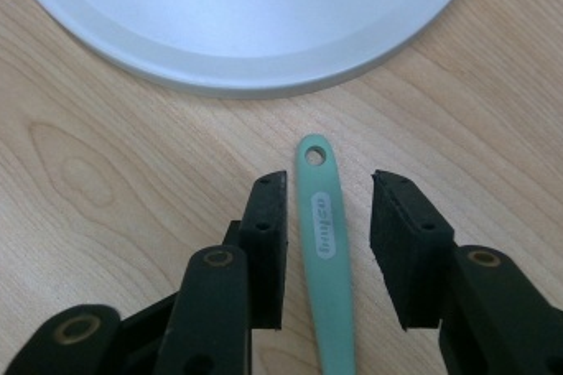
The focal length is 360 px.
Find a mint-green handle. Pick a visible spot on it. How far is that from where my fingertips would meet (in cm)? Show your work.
Where the fingertips would meet: pixel (329, 198), depth ≈ 11.2 cm
Mint-green handle: pixel (320, 193), depth ≈ 13.4 cm
Forward = object depth − fingertip depth = 13.4 − 11.2 = 2.2 cm
Right of the fingertips ≈ -0.2 cm
Down from the fingertips ≈ -0.1 cm
Distance = √(forward² + right² + down²) = √(2.2² + (-0.2)² + (-0.1)²) = 2.2 cm
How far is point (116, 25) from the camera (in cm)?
13.3
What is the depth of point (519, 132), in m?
0.146
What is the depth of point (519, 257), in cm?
14.3
